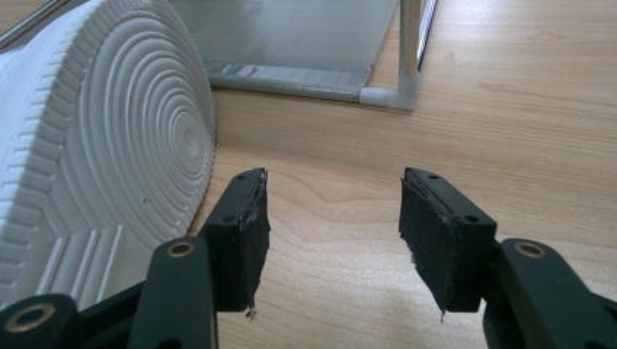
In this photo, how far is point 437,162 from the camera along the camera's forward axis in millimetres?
180

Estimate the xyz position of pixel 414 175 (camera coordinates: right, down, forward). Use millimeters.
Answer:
(33, 0, 98)

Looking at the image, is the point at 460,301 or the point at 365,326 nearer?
the point at 460,301

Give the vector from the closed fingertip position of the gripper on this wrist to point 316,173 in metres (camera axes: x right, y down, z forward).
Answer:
(-0.003, -0.009, 0.077)

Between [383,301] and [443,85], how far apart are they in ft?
0.49

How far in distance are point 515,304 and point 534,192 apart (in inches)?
5.12

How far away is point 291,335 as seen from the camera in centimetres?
14.2

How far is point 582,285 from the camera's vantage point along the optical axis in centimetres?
5.6

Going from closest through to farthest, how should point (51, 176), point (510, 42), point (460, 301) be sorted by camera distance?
1. point (460, 301)
2. point (51, 176)
3. point (510, 42)

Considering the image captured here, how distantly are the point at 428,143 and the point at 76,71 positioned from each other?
0.17 metres

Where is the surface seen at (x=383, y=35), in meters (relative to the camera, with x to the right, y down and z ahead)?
(0.061, -0.112, 0.251)

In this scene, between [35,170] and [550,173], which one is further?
[550,173]

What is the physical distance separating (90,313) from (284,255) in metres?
0.11

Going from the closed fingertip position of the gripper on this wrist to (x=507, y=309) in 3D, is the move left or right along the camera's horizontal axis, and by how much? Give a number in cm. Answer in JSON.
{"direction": "right", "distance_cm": 3.2}

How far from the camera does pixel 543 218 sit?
15.3 cm

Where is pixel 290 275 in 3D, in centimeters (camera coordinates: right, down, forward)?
(-0.8, 5.0, 15.8)

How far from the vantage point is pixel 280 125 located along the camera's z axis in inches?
8.56

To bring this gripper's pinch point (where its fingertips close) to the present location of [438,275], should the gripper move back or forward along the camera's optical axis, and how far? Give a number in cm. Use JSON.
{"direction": "back", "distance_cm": 3.3}

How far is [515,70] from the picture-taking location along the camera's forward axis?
0.687ft

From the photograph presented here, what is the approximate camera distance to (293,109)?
0.22 metres

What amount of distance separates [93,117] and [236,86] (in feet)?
0.46

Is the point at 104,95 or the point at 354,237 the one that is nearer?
the point at 104,95

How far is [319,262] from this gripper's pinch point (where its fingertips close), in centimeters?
5.9

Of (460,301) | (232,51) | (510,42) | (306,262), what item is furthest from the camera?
(232,51)

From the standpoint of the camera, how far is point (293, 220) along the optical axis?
175 mm

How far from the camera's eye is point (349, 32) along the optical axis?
262 millimetres

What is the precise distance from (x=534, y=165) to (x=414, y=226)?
0.397 ft
